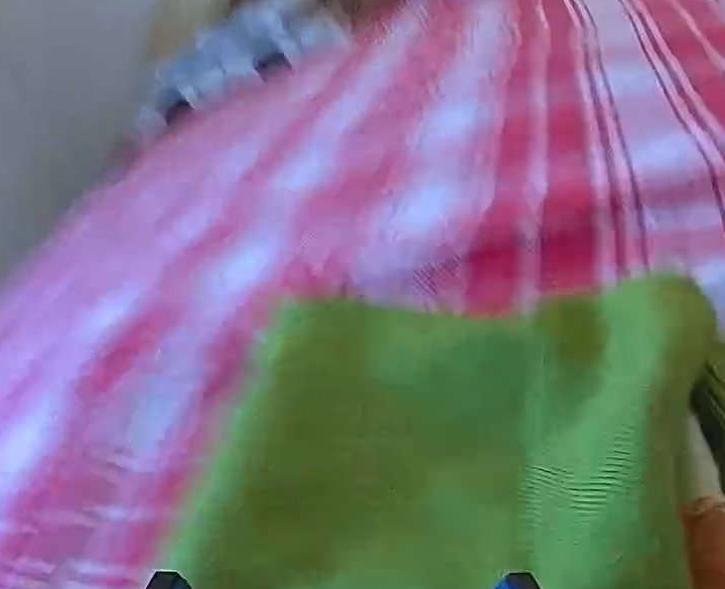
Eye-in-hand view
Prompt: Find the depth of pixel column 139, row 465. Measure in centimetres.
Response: I'd estimate 34.1 cm.

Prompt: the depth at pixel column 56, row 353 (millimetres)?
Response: About 564 mm.

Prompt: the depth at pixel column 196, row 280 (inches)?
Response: I'd say 20.8 in.

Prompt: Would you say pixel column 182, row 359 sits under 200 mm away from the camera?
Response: no

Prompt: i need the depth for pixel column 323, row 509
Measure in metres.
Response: Close to 0.180 m.

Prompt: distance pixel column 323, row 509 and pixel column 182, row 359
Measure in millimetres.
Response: About 265 mm apart.

